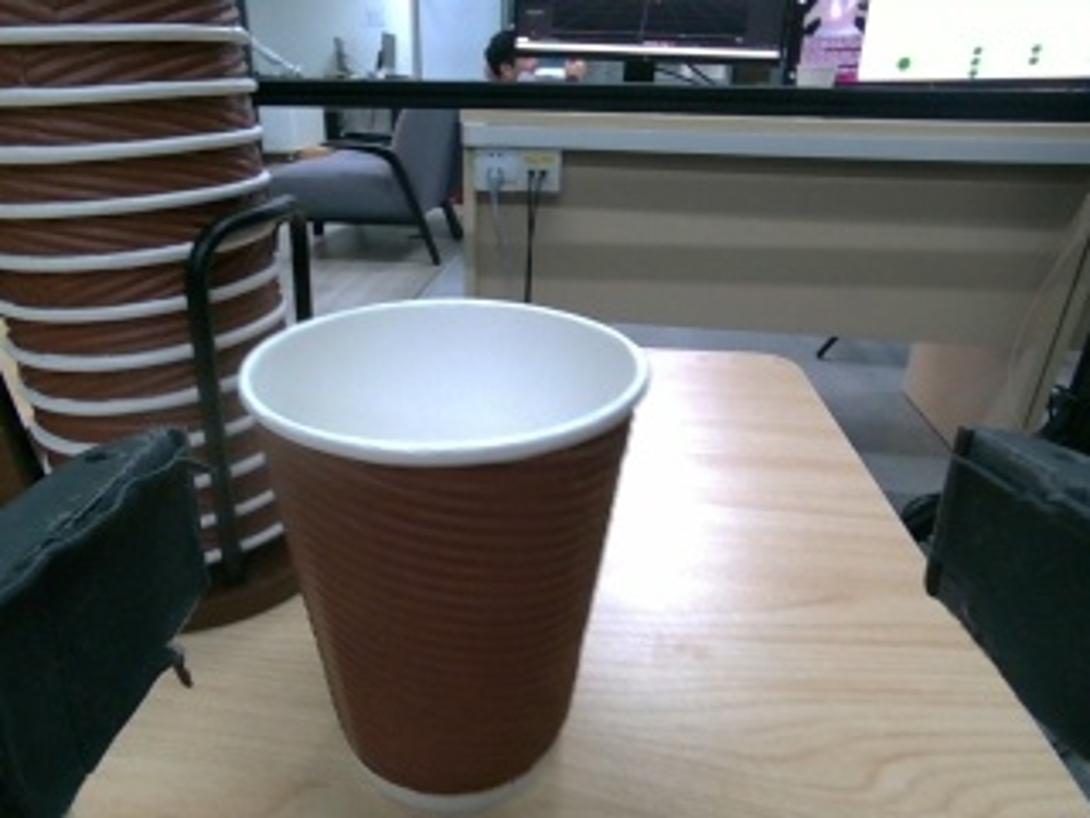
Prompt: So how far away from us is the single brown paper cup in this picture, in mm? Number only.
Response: 137

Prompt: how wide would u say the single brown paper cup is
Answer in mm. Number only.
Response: 70

